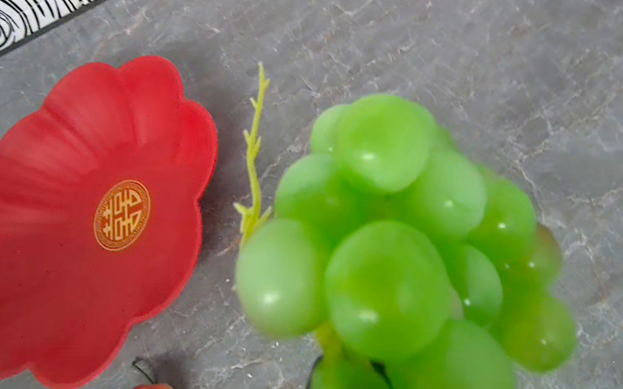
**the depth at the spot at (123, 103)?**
About 17.0 inches from the camera.

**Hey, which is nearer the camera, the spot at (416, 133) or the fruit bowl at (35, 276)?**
The spot at (416, 133), I think.

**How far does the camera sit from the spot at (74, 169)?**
Around 18.1 inches.

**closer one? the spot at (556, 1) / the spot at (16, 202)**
Pretty sure it's the spot at (556, 1).

